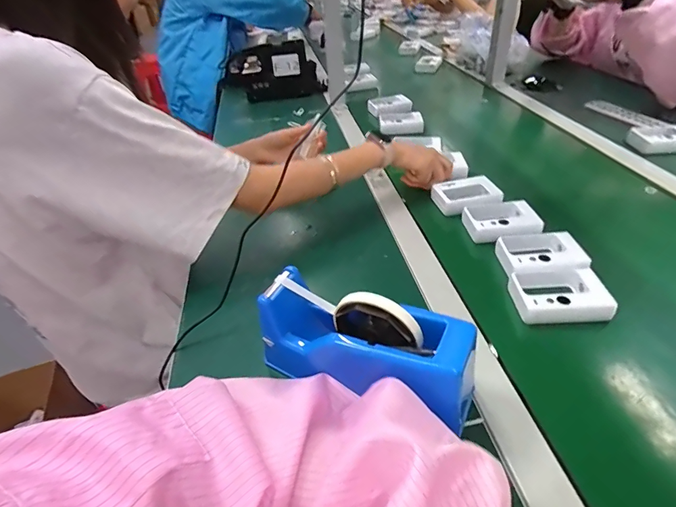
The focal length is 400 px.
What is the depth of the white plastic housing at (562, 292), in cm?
45.9
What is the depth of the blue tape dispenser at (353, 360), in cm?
36.1
